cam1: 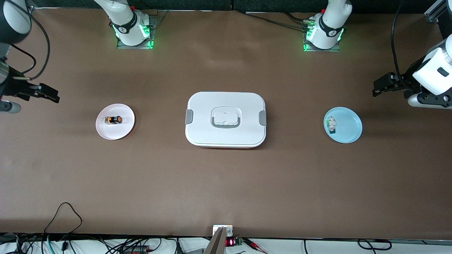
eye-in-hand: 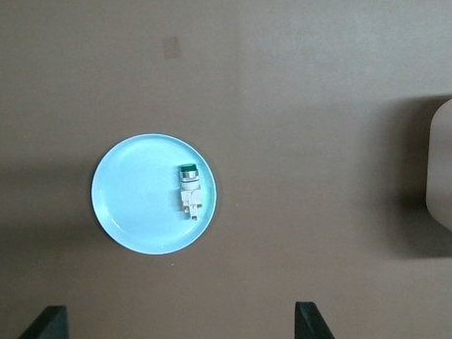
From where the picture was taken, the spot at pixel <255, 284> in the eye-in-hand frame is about 62 cm away.
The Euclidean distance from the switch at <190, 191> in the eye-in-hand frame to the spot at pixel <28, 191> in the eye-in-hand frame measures 25 cm.
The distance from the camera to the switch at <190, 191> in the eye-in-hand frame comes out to 55 cm.
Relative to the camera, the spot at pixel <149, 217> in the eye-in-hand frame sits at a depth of 58 cm.
